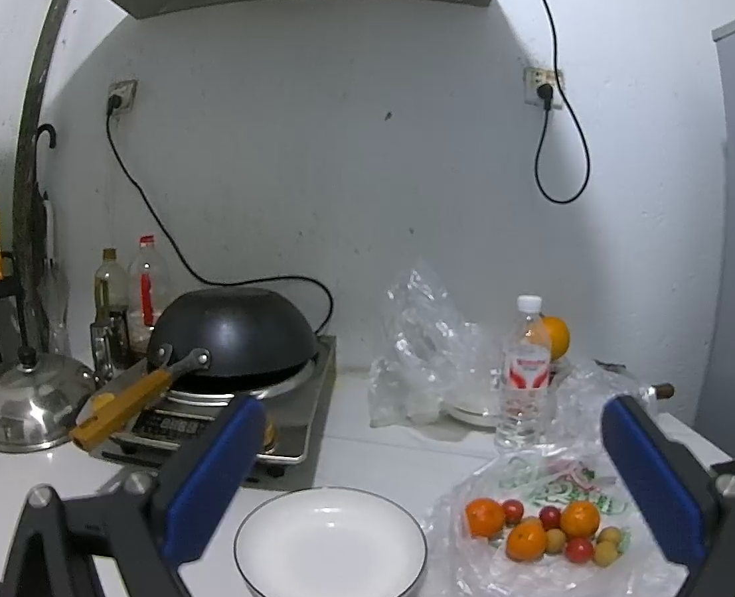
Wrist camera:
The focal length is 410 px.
Which lies at the greater depth: the empty white plate at column 330, row 551 or the cooker at column 294, row 420? -> The cooker.
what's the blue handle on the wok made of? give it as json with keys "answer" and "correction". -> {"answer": "it looks like wood", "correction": "the wok's handle is yellowish-brown, not blue"}
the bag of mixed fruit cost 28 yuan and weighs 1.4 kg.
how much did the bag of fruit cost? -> 28 yuan
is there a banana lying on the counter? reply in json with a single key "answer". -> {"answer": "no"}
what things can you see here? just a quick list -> wok, cooker, plate, bottles, fruit, plastic bags, metal lid, wall sockets, power cords
